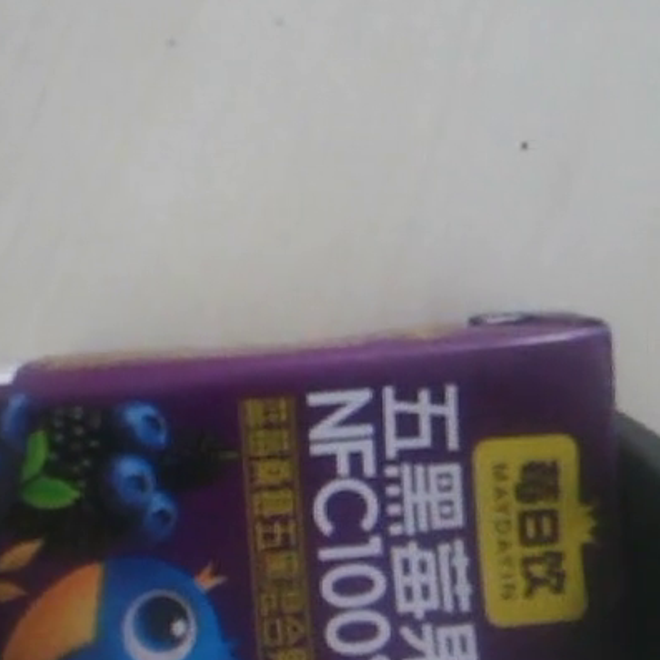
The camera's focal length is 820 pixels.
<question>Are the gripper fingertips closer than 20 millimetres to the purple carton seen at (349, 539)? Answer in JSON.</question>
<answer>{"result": false}</answer>
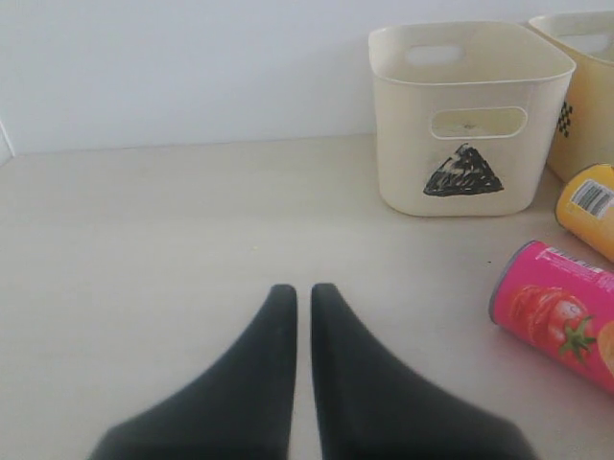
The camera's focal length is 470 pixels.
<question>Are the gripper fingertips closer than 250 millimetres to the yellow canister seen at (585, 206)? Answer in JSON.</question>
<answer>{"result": false}</answer>
